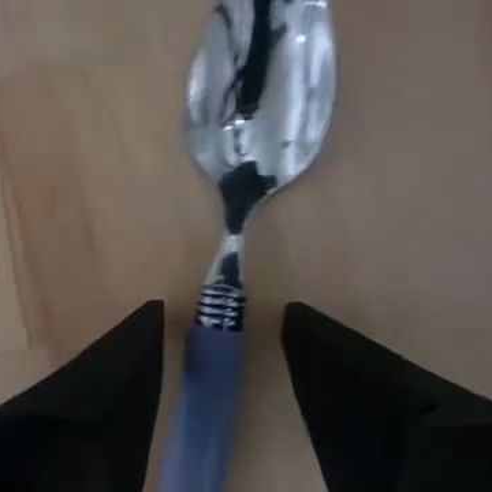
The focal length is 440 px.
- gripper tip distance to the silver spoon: 6 cm
